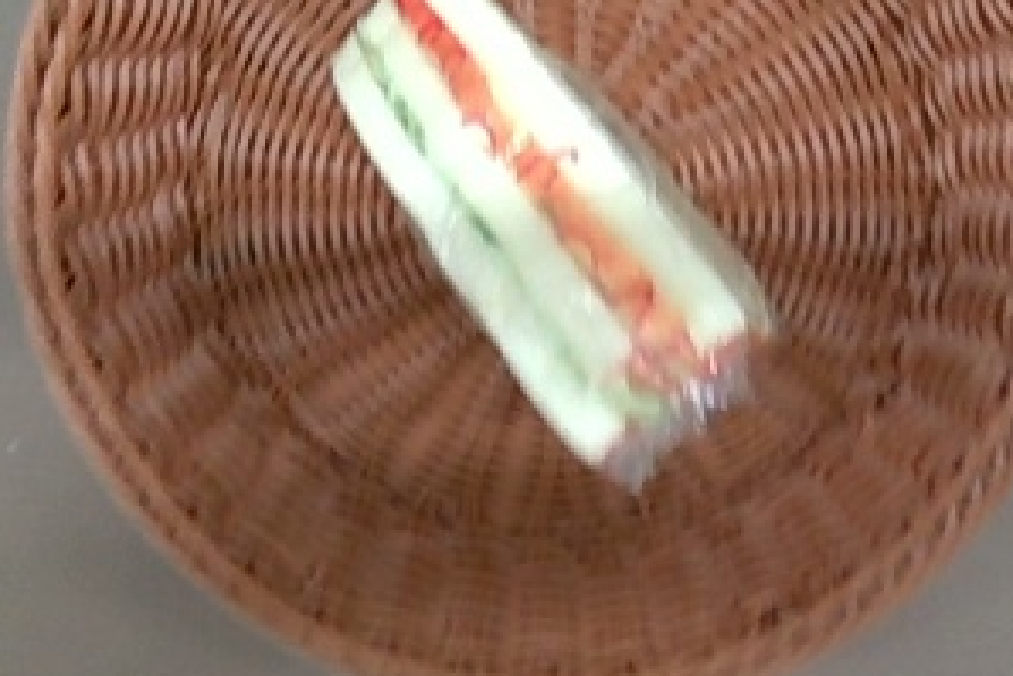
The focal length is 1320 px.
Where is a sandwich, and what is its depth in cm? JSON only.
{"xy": [545, 219], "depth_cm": 30.4}
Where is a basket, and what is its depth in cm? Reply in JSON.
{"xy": [168, 463], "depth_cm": 37.5}
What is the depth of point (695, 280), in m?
0.286
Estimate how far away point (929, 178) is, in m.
0.389
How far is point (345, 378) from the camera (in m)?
0.402
